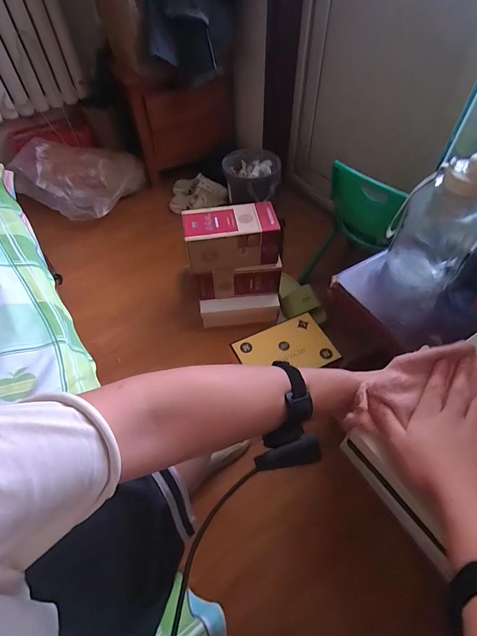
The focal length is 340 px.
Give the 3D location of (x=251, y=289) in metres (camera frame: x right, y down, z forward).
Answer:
(0.043, -0.094, 1.120)

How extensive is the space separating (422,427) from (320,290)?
37.78 inches

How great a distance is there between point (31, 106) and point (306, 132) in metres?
1.162

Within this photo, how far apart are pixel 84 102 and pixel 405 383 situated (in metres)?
1.681

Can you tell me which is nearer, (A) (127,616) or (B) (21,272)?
(A) (127,616)

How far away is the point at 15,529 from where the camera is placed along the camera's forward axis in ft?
0.644

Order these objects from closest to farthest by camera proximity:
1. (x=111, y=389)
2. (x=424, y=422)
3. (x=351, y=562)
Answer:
1. (x=111, y=389)
2. (x=424, y=422)
3. (x=351, y=562)

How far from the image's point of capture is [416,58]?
1.298 meters

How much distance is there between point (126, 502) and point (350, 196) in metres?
0.988

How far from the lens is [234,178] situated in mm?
1293

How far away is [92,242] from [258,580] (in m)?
1.362

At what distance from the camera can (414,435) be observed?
14.15 inches

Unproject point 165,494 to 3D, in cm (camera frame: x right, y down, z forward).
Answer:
(-8.8, 21.2, 40.4)

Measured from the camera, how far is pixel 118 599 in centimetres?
38.4

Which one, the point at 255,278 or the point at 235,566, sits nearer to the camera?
the point at 235,566

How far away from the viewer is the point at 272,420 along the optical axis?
34.1cm

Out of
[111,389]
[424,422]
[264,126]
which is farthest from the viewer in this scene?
[264,126]

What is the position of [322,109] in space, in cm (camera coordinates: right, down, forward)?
(36.0, -89.2, 144.4)

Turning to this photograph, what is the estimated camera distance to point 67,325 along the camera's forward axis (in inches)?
30.71

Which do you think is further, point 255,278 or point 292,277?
point 292,277

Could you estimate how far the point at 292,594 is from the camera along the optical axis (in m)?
0.746

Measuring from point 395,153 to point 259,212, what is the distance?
41.84 inches

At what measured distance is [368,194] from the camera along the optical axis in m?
1.010
